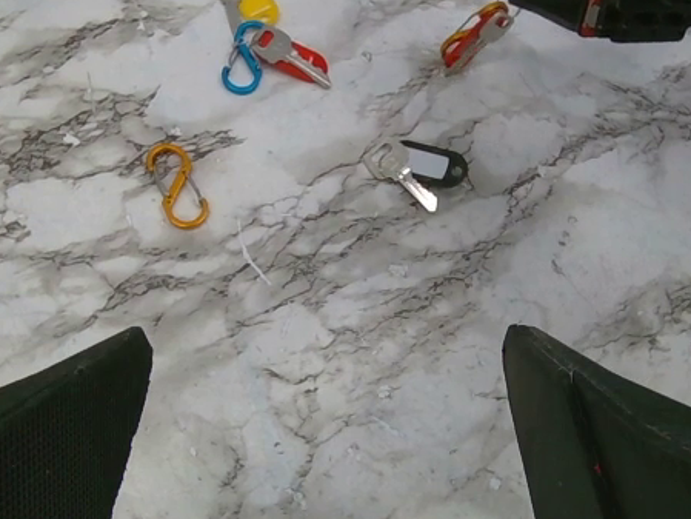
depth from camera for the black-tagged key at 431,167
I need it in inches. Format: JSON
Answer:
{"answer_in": 14}
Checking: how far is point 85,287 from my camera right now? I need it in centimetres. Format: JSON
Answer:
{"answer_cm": 30}
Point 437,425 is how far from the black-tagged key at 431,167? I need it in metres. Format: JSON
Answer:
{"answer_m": 0.15}
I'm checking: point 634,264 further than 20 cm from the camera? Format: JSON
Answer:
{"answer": true}
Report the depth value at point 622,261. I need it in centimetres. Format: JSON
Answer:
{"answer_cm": 37}
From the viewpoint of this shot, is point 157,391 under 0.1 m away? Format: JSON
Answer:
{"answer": false}
